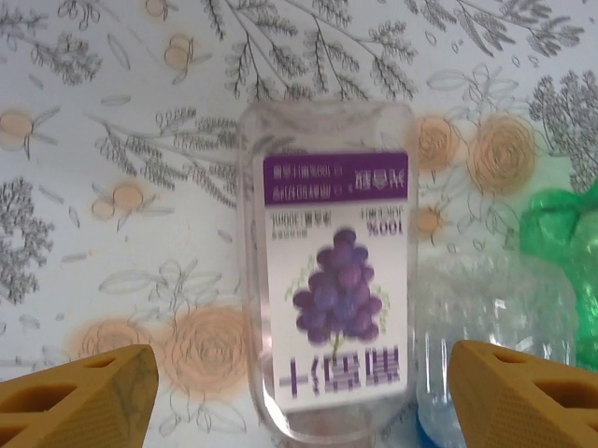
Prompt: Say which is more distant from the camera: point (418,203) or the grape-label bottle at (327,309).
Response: Point (418,203).

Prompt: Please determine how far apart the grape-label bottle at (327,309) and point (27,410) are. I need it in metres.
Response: ~0.089 m.

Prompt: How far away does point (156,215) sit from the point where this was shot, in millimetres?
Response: ~155 mm.

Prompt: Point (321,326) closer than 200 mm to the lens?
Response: Yes.

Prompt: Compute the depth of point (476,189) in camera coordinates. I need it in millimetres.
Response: ~186 mm.

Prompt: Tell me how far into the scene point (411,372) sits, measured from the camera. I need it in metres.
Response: ~0.143 m.

